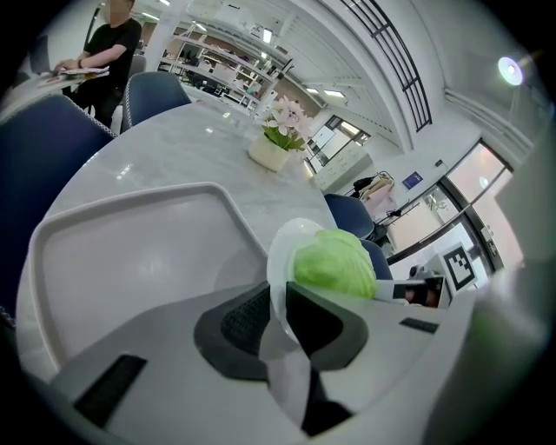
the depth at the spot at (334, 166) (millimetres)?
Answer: approx. 3652mm
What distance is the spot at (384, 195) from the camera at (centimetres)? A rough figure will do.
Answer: approx. 242cm
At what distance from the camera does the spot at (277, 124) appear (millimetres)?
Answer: approx. 281mm
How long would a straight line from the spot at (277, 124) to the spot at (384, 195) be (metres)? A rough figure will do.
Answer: approx. 3.22m
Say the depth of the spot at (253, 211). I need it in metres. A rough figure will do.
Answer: approx. 0.26m
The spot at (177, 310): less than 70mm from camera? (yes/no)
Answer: no
